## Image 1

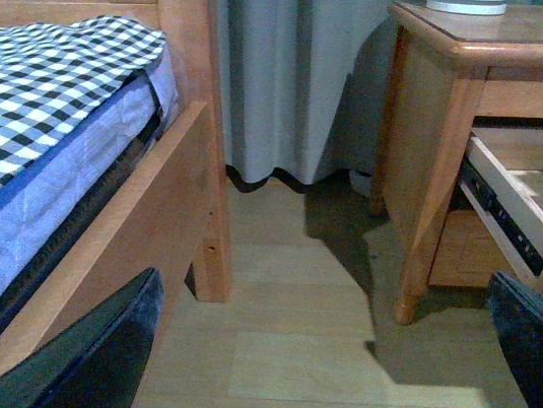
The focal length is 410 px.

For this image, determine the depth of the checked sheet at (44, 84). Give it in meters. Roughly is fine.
0.31 meters
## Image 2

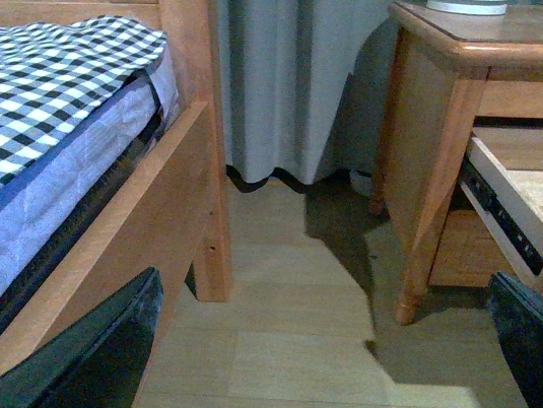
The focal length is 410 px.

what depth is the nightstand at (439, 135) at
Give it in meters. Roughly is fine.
0.51 meters
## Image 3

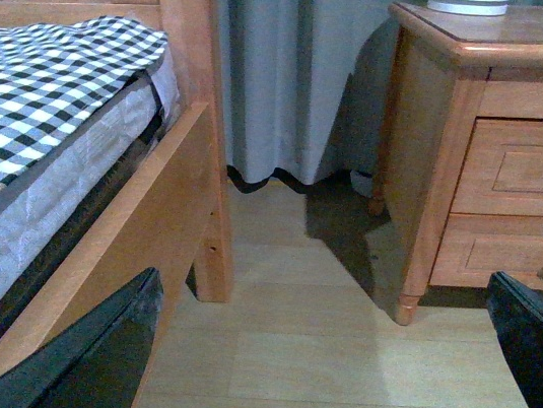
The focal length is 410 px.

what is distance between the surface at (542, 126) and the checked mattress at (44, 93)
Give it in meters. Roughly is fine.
0.54 meters
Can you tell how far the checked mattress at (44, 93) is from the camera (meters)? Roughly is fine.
0.30 meters
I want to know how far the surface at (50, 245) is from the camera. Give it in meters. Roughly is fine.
0.27 meters
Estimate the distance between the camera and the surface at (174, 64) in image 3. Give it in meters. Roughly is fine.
0.51 meters
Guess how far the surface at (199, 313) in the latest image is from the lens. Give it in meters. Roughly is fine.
0.73 meters
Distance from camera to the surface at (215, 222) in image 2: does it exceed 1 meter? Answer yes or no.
No
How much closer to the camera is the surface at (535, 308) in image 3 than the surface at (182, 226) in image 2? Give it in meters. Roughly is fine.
0.37 meters
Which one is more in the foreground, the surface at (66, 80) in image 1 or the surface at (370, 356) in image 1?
The surface at (66, 80) in image 1
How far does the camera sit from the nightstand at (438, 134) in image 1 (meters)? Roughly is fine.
0.51 meters
